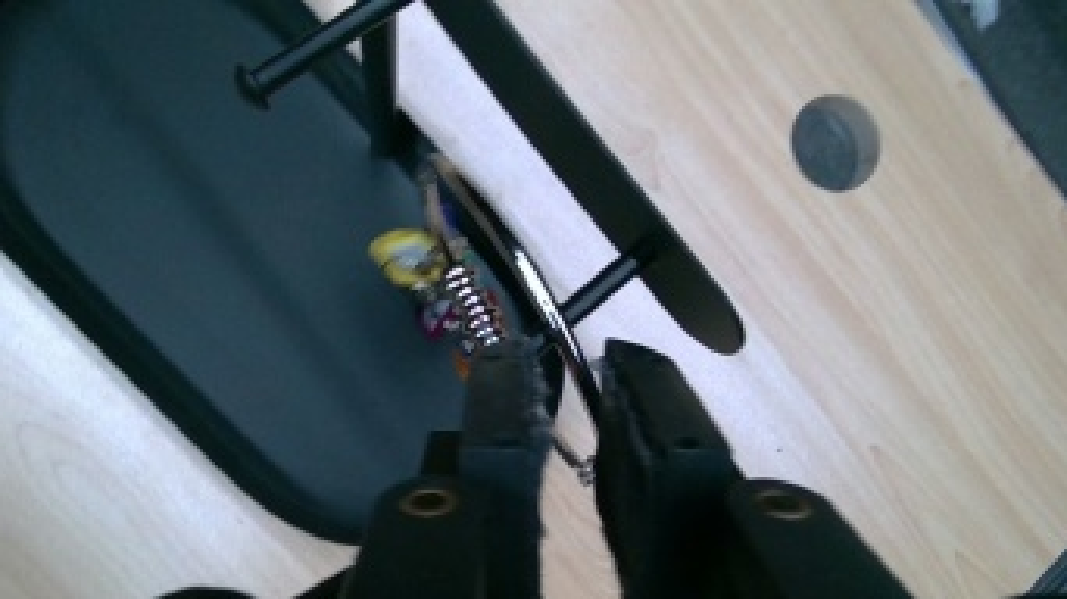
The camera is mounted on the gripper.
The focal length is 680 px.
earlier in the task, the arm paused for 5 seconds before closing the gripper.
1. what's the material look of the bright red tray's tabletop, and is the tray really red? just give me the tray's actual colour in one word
black
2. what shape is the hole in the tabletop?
round
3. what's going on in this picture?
a black gripper is reaching over a light wood-look table, with a shiny curved band between its jaws, next to a dark tray with colourful beads or charms and a black stand with pegs.
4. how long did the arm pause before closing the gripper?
5 seconds
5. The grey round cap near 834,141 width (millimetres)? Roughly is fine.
50
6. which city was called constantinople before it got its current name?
istanbul was formerly known as constantinople.
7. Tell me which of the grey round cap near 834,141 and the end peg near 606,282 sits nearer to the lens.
end peg
